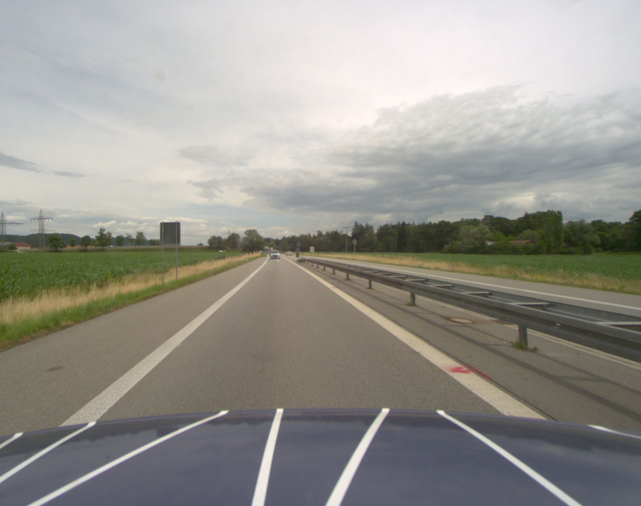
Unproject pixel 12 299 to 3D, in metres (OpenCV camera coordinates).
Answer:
(-15.99, 2.43, 14.25)

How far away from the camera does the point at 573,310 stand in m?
10.0

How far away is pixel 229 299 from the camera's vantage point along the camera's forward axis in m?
10.8

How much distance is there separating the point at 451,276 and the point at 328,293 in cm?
1144

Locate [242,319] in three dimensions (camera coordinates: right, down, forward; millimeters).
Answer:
(-1970, 1658, 7611)

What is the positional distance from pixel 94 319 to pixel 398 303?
8.86 meters

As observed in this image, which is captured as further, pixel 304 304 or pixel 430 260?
pixel 430 260

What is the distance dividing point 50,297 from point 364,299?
17.4 metres

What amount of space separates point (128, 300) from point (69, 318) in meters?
2.97

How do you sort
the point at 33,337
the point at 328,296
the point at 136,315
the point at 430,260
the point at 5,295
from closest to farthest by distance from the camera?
the point at 33,337 < the point at 136,315 < the point at 328,296 < the point at 5,295 < the point at 430,260

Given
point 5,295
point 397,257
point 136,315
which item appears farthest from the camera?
point 397,257

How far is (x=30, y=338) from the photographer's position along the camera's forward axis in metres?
5.42

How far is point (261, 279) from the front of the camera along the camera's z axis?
1827cm

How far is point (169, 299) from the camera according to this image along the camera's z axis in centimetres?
1091

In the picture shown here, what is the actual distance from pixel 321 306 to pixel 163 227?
11922 millimetres

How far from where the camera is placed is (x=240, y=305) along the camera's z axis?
9489mm

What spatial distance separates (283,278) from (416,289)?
11858mm

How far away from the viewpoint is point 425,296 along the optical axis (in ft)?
25.9

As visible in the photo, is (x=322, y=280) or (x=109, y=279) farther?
(x=109, y=279)

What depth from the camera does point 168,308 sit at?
9.05 meters

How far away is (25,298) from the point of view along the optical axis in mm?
14918

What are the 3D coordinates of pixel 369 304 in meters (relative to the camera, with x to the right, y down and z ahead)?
(1.44, 1.58, 9.83)

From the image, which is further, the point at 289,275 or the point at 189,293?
the point at 289,275
